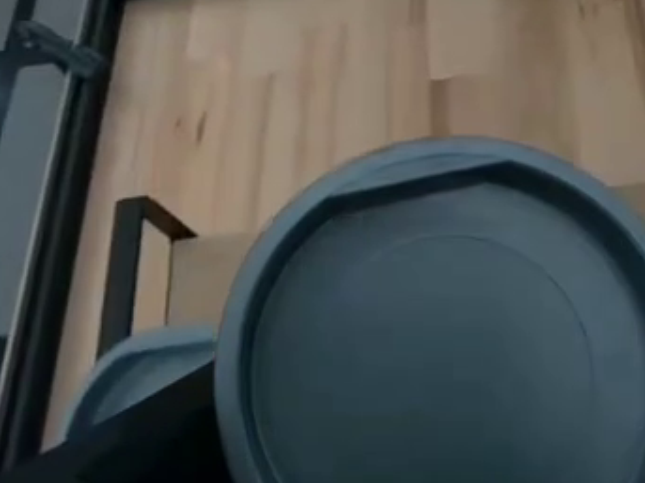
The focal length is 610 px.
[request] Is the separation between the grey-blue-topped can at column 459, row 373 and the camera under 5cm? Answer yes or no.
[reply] No
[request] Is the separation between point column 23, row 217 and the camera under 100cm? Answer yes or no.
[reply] No
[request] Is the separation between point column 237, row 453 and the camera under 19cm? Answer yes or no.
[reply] Yes
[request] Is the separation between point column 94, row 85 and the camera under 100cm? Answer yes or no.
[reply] Yes
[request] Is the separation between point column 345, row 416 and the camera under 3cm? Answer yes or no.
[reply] No
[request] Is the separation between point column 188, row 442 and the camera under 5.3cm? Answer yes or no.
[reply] No
